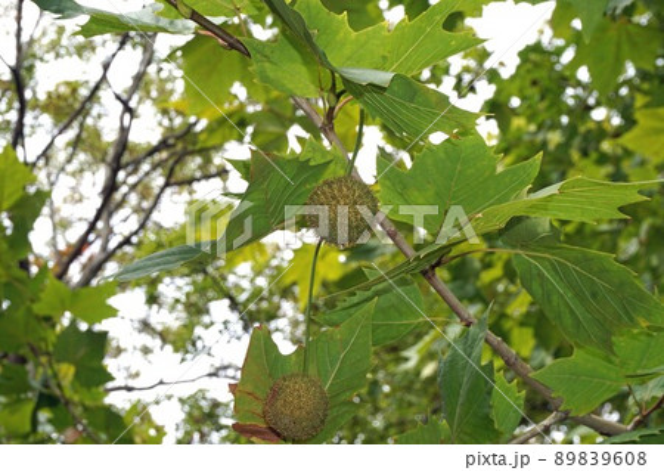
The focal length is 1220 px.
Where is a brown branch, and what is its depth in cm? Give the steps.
Pixel: (458, 304)
Endpoints: (292, 98), (608, 434)
Size in the image = sqrt((608 - 292)^2 + (434 - 98)^2) = 461 px
True size ≈ 20.5 cm
Depth = focal length * true size / size in the image = 1220 * 20.5 / 461 = 54.3 cm
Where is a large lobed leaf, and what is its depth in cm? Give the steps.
Pixel: (251, 208)
Endpoints: (118, 279), (334, 152)
Size in the image = sqrt((334 - 118)^2 + (279 - 152)^2) = 251 px
True size ≈ 9.7 cm
Depth = focal length * true size / size in the image = 1220 * 9.7 / 251 = 47.1 cm
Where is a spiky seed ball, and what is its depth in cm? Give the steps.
Pixel: (341, 210)
Endpoints: (337, 245), (347, 176)
Size in the image = sqrt((347 - 337)^2 + (245 - 176)^2) = 70 px
True size ≈ 2.8 cm
Depth = focal length * true size / size in the image = 1220 * 2.8 / 70 = 48.8 cm
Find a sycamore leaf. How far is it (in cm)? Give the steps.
Pixel: (533, 207)
Endpoints: (335, 296), (654, 183)
Size in the image = sqrt((654 - 335)^2 + (296 - 183)^2) = 338 px
True size ≈ 13.3 cm
Depth = focal length * true size / size in the image = 1220 * 13.3 / 338 = 48.0 cm
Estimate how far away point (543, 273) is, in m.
0.558
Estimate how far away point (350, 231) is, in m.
0.486
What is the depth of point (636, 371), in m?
0.570
